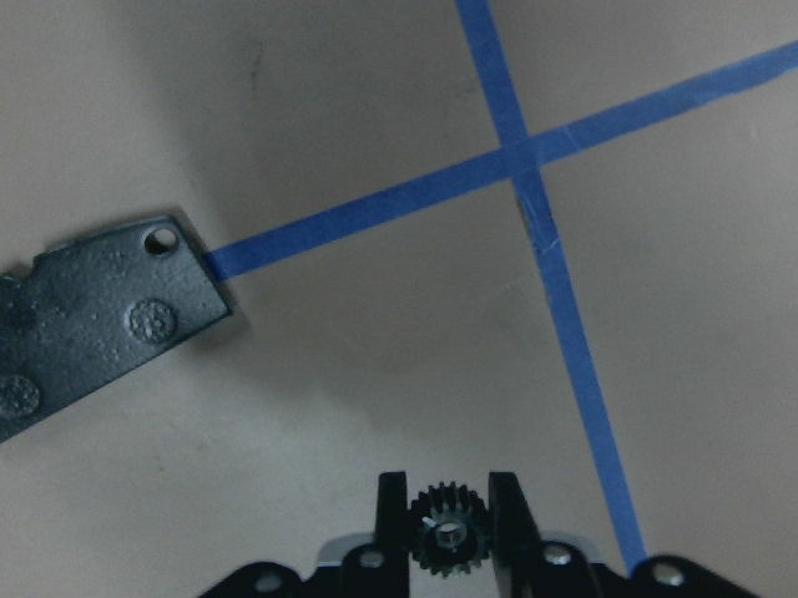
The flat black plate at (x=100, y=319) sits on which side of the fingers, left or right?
I'm going with left.
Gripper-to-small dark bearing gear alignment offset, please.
0.0 cm right and 0.9 cm down to line up with the small dark bearing gear.
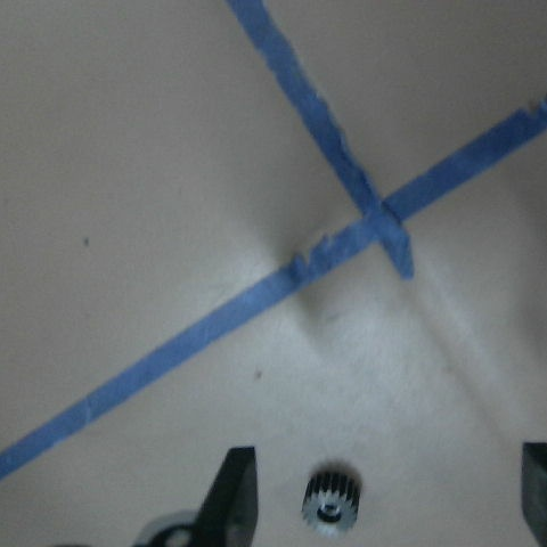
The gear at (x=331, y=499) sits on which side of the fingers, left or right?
I'm going with left.
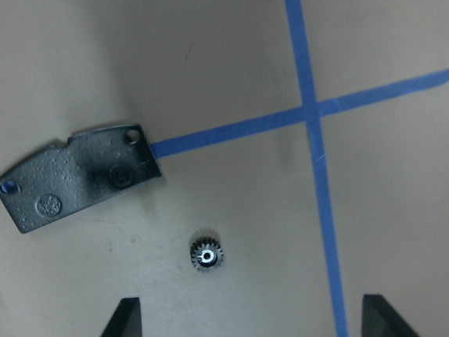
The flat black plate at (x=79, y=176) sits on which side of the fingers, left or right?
I'm going with left.
